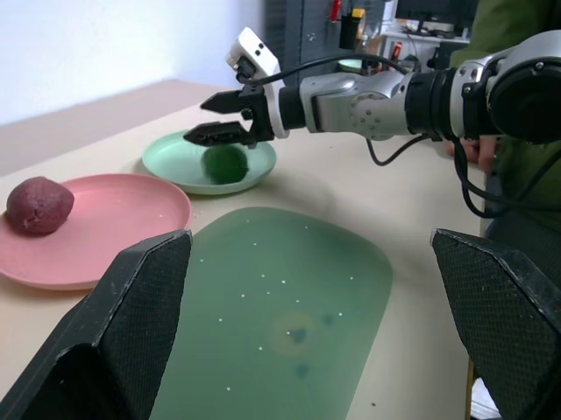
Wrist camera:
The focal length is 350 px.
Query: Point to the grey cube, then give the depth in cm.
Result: Grey cube not visible
Query: How much distance separates the camera from the point at x=69, y=187? Use cm.
Result: 40.9 cm
Query: distance from the mint green plate at pixel x=171, y=166 to the point at x=362, y=323? Use cm.
Result: 33.9 cm
